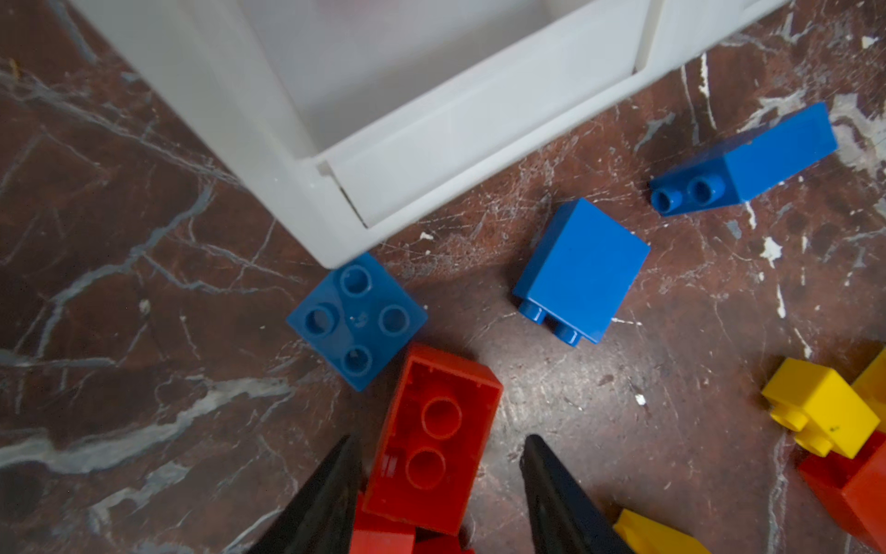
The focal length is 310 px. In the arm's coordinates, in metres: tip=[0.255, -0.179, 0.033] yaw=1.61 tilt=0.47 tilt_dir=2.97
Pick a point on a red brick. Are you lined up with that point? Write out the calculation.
Red brick: at (436, 383)
Spot straight below the gripper: (437, 443)
Error right in the image ≈ 0.001 m
Error up in the image ≈ 0.017 m
Image right, in the arm's axes = (cos(yaw), sin(yaw)) = (cos(1.61), sin(1.61)) = (-0.039, 0.999)
Image up, in the arm's axes = (-sin(yaw), cos(yaw)) = (-0.999, -0.039)
Move = error right · image right + error up · image up = 0.001 · (-0.039, 0.999) + 0.017 · (-0.999, -0.039) = (-0.017, 0.000) m
Goal = tip + move = (0.255, -0.179) + (-0.017, 0.000) = (0.238, -0.179) m
Length of the move = √((-0.017)² + 0.000²) = 0.017 m
Lined up (within 0.02 m)? 0.017 < 0.02, so yes
